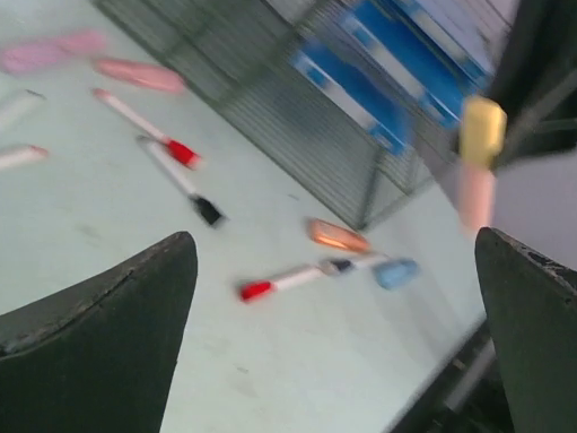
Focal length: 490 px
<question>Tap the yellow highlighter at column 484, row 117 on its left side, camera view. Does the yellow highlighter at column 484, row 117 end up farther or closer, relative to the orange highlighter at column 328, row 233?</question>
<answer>Farther.</answer>
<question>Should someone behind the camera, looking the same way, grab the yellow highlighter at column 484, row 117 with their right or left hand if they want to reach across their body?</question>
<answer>Left.</answer>
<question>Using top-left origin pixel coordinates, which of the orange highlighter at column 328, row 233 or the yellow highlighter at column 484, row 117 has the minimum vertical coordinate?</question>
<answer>The yellow highlighter.</answer>
